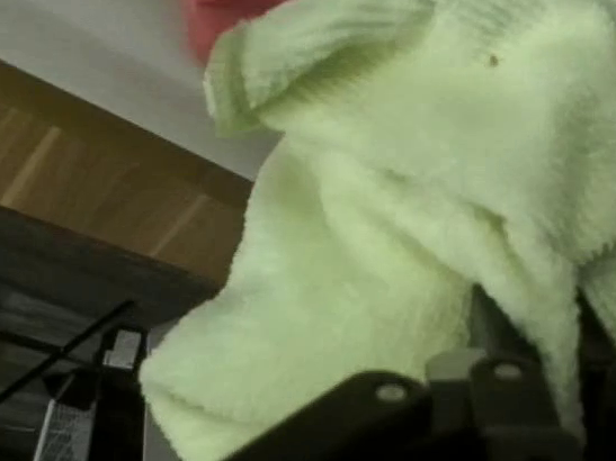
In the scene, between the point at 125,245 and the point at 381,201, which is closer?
the point at 381,201

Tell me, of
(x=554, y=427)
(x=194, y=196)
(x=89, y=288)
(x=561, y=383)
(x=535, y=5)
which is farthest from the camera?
(x=89, y=288)

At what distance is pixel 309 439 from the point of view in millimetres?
109

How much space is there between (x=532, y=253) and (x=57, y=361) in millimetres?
2344

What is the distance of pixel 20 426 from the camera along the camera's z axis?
9.128 ft

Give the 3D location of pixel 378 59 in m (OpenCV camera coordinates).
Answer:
(0.014, -0.034, 0.163)

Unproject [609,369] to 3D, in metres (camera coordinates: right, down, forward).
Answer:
(0.047, 0.022, 0.126)

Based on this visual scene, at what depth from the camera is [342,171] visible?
6.46 inches

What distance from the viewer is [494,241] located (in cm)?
14.4

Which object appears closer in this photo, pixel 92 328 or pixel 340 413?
pixel 340 413

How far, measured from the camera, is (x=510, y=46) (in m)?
0.15

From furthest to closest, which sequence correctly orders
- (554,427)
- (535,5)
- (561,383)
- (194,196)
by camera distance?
1. (194,196)
2. (535,5)
3. (561,383)
4. (554,427)

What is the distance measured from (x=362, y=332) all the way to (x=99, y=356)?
7.425 ft

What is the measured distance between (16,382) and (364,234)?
89.45 inches

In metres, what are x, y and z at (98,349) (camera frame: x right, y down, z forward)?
(-0.565, 0.324, 2.314)

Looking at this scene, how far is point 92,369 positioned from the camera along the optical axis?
237.2 cm

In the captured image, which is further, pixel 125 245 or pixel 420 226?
pixel 125 245

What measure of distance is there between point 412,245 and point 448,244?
0.01 m

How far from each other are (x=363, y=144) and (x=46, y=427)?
102.55 inches

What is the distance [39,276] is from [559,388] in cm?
205.8

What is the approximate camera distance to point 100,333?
2268 mm

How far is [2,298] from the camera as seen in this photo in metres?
2.12

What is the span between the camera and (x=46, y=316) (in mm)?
2195
